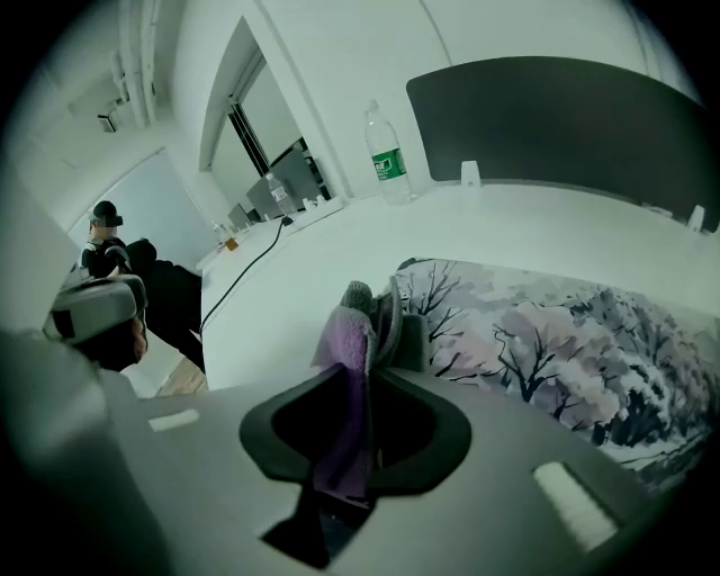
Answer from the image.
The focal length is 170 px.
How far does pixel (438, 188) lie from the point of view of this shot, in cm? 36.8
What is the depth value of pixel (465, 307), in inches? 5.2
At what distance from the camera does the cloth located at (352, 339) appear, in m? 0.103
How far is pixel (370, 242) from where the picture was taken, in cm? 28.0
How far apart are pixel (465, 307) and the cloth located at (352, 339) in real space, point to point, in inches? 4.0
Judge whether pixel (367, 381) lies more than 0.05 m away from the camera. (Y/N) Y
